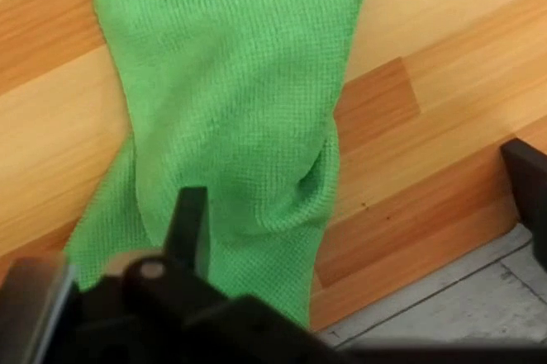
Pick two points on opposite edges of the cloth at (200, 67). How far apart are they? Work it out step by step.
True span ≈ 9.1 cm
Edge pixels: (111, 53), (340, 90)
Span in pixels = √((340 − 111)² + (90 − 53)²) = 232 px
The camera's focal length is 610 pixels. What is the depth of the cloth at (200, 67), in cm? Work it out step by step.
Depth = focal length × true span ÷ span in pixels = 610 × 9.1 ÷ 232 = 23.9 cm
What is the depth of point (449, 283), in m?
0.30
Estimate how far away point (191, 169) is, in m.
0.23
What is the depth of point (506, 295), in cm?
28.7
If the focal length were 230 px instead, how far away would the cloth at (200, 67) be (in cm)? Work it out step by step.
Depth = focal length × true span ÷ span in pixels = 230 × 9.1 ÷ 232 = 9.0 cm
